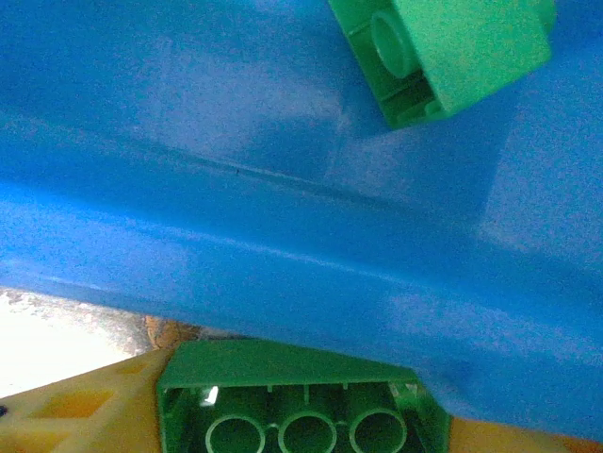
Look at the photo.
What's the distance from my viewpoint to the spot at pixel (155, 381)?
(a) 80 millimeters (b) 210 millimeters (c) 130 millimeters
a
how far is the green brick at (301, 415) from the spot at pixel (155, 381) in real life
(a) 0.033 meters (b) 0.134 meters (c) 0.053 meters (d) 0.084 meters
a
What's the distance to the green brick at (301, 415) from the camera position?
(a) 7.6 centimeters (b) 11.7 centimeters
a
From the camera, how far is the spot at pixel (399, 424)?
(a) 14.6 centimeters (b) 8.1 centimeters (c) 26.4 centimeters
b
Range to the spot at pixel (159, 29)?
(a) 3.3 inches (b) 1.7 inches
a
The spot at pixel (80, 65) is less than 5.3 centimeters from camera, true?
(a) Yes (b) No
b
